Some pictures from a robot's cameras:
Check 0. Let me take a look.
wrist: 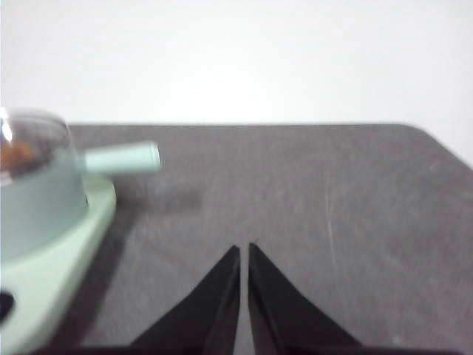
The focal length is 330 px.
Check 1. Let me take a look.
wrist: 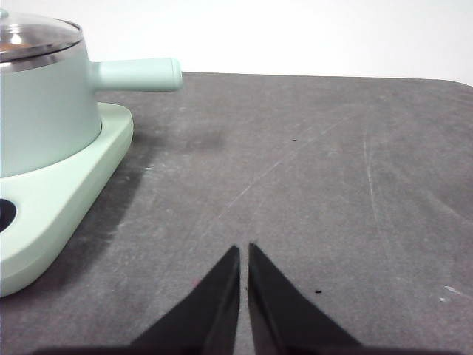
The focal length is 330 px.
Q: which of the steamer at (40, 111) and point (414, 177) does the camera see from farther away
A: point (414, 177)
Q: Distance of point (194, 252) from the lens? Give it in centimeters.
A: 27.6
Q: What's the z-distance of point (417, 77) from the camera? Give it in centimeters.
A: 66.4
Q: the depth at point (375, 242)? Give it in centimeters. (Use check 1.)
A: 29.2
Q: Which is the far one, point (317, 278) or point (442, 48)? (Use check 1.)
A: point (442, 48)
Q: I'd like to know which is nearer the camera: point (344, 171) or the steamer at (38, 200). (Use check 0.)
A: steamer at (38, 200)
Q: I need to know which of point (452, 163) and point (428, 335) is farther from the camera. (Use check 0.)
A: point (452, 163)
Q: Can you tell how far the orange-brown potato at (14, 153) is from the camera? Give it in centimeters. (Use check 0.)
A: 30.3
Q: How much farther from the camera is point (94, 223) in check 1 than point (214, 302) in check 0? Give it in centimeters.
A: 22.0
